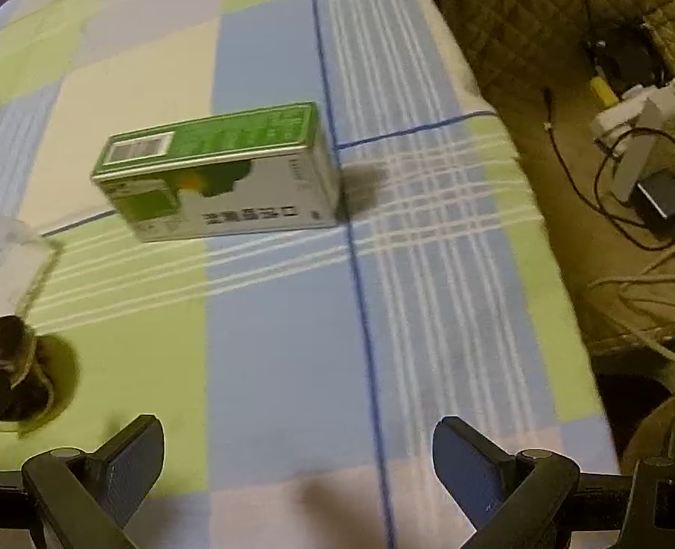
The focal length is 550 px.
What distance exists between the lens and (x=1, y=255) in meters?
0.323

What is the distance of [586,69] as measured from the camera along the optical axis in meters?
0.667

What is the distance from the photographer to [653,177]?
0.549 m

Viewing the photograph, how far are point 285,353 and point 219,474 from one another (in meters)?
0.061

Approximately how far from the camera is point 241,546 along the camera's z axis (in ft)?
0.665

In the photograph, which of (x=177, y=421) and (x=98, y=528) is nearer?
(x=98, y=528)

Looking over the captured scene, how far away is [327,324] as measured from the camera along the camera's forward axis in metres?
0.247

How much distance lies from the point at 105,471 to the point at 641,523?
0.090m

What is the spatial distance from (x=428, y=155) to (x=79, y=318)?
206 millimetres

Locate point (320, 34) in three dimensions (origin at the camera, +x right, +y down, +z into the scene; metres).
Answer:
(-0.010, -0.163, 0.355)

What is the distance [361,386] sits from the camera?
0.750 ft

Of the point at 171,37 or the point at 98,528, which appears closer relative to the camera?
the point at 98,528

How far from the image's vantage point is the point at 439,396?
21.9 centimetres

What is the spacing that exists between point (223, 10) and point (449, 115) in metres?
0.220

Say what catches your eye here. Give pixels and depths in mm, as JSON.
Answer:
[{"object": "green carton", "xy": [217, 172], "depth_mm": 247}, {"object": "scrunchie", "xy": [1, 347], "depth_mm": 238}]

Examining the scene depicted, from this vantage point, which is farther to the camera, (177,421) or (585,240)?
(585,240)

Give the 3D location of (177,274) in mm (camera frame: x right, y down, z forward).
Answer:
(-82, 0, 280)

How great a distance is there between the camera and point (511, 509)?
75mm
